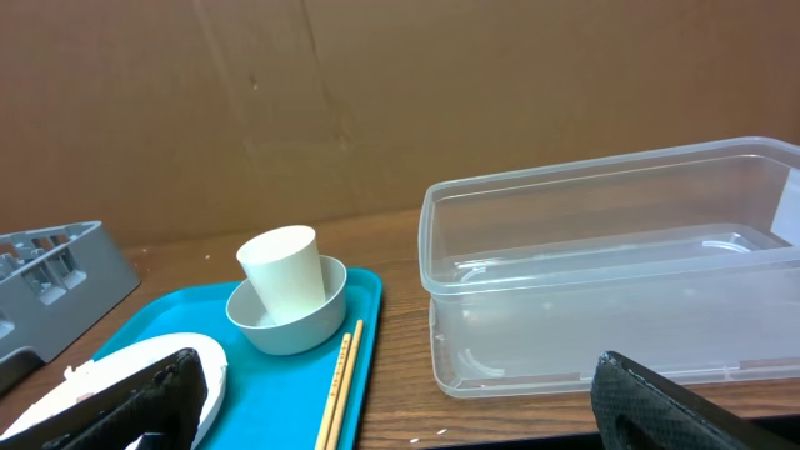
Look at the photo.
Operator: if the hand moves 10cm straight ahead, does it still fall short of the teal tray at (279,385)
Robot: Yep
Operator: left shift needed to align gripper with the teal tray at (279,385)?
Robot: Yep
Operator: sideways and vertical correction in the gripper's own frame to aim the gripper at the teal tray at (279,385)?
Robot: Left 10.2cm / down 20.2cm
